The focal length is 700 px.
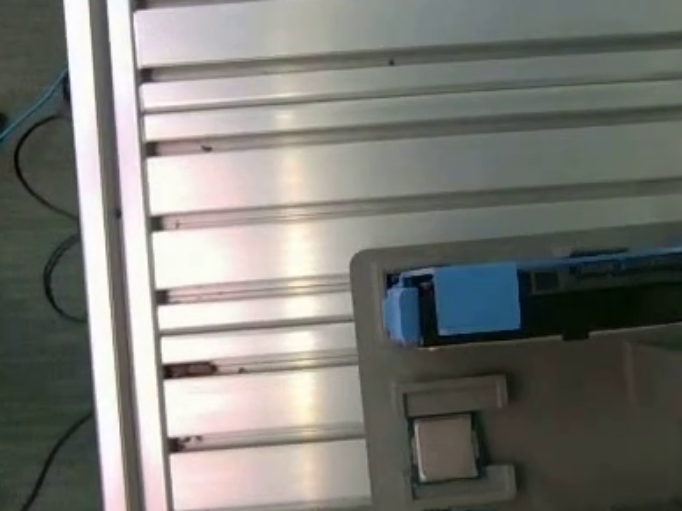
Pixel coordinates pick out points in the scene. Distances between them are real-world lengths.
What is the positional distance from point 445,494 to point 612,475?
91 mm

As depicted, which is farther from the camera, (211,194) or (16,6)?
(16,6)

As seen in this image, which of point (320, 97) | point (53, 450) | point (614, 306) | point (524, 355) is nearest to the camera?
point (614, 306)

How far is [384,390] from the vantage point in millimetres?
365

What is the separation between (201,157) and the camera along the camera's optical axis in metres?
0.386

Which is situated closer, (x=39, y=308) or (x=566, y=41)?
(x=566, y=41)

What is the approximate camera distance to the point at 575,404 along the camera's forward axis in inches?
14.10

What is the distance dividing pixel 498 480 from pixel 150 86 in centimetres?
27.9

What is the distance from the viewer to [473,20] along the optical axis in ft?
1.240

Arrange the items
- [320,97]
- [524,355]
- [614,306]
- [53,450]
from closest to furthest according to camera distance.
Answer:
[614,306] → [524,355] → [320,97] → [53,450]

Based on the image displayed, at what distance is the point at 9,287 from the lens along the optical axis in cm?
126.0

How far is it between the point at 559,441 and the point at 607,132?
0.169 metres

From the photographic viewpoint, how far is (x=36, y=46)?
1281 mm

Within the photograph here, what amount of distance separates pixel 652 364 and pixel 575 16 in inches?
7.55

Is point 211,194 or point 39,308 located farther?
point 39,308

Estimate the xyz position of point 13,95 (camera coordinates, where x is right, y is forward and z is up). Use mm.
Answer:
(-567, 1278, 278)

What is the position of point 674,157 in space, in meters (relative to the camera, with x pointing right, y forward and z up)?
(0.183, 0.367, 0.054)

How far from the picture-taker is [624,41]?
0.372 metres

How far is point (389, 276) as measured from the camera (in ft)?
1.104

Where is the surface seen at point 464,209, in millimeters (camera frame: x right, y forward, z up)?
(68, 374, 25)

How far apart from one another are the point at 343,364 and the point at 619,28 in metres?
0.238

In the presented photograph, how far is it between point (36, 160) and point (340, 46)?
3.385 ft

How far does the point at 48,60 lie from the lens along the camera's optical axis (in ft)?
4.193
